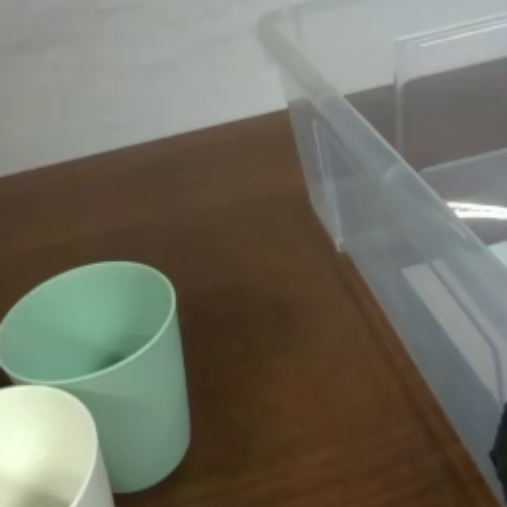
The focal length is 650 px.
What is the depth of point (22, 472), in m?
0.255
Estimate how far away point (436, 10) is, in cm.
43.9
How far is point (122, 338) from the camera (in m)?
0.325
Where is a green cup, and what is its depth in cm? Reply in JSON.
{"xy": [88, 330], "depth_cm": 31.9}
